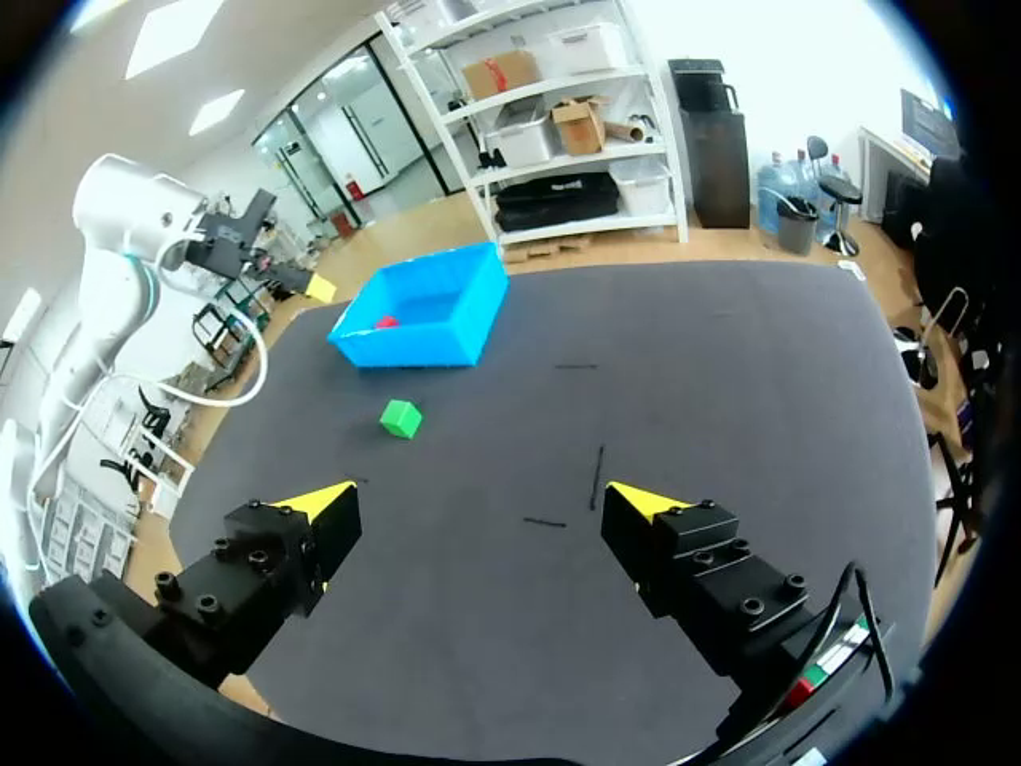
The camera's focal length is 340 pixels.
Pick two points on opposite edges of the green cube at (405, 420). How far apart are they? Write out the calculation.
True span ≈ 4.6 cm
Endpoints: (383, 409), (419, 427)
Span in pixels = √((419 - 383)² + (427 - 409)²) = 40 px
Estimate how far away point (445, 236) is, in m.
2.574
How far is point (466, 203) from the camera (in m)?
3.014
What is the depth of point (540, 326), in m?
0.408
